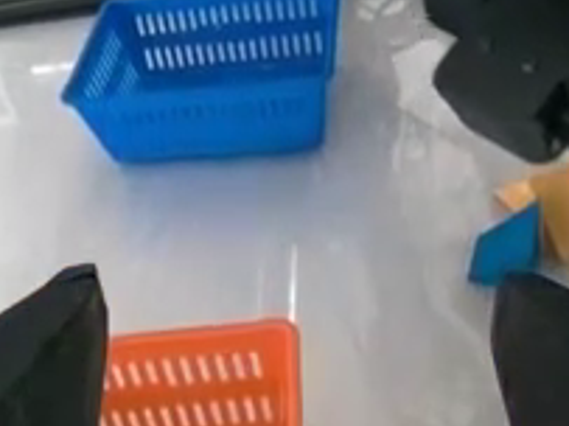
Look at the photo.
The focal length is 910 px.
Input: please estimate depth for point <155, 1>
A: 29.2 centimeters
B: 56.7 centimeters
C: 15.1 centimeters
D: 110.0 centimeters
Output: B
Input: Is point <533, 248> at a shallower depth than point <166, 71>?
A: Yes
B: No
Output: A
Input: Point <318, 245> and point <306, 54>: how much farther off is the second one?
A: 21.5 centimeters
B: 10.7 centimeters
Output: B
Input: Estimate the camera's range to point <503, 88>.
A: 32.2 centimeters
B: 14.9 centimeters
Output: A
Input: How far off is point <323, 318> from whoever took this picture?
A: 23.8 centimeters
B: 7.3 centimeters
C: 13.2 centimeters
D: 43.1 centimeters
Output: D
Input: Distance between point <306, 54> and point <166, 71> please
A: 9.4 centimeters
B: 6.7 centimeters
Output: A
